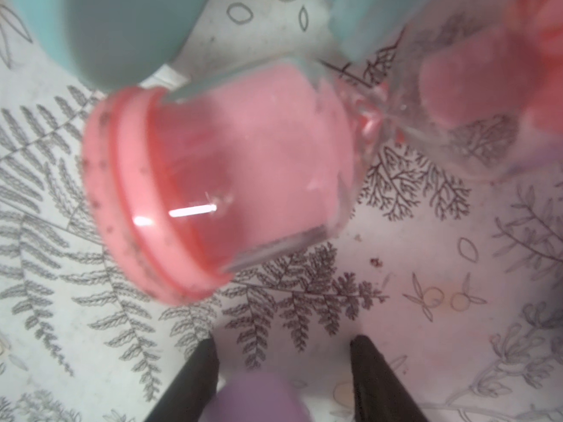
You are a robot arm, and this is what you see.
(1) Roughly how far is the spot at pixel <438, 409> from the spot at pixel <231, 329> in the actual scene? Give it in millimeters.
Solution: 80mm
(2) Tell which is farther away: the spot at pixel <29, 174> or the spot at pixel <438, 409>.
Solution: the spot at pixel <438, 409>
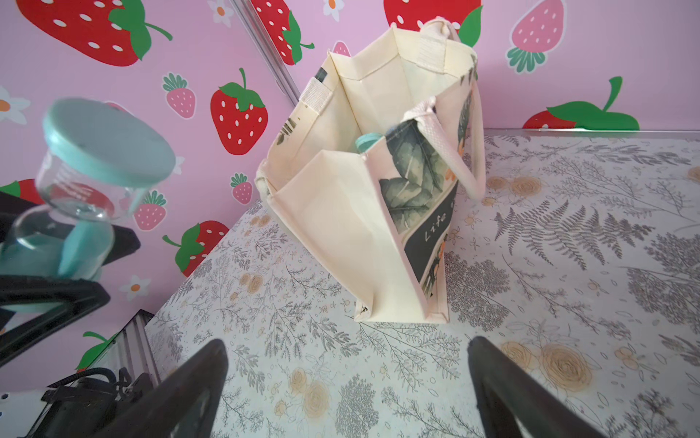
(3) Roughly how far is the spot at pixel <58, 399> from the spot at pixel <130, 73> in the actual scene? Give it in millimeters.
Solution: 575mm
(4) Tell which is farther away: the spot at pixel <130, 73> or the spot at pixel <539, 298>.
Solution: the spot at pixel <130, 73>
